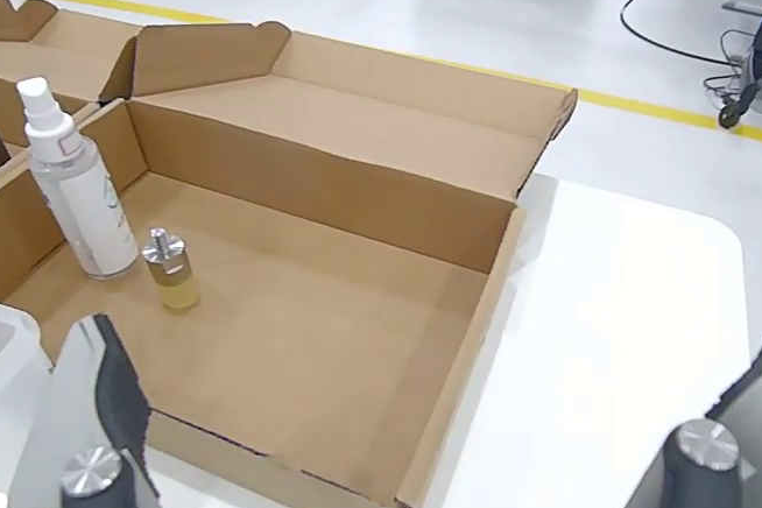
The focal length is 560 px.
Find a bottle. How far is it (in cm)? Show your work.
Location: (68, 188)
Edges: (24, 81), (120, 273)
Size in the image = √((120 - 24)² + (273 - 81)²) = 215 px
Actual size ≈ 13.7 cm
Depth = focal length × actual size / size in the image = 560 × 13.7 / 215 = 35.7 cm
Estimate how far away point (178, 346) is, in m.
0.358
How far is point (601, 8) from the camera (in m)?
2.422
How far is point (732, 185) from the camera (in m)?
1.525
